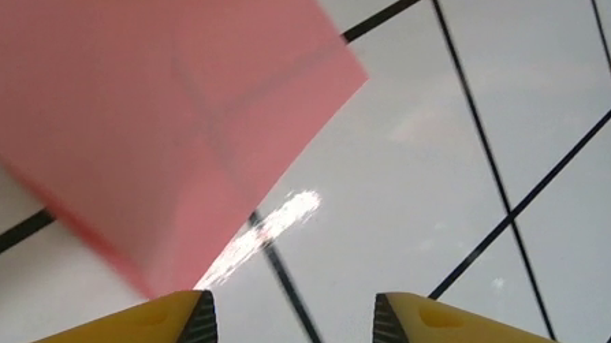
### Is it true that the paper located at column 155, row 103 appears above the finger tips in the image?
Yes.

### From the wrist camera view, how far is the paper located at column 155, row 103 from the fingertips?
My estimate: 71 millimetres.

